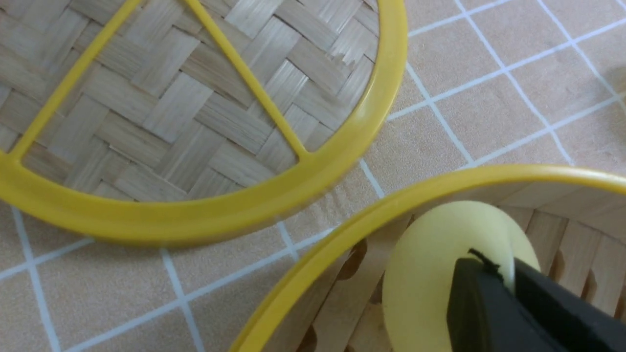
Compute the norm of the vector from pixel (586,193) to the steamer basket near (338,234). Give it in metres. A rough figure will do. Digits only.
0.09
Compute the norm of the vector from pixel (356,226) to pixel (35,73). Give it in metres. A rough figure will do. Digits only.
0.15
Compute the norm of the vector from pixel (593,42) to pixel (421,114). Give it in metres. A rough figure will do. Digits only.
0.13
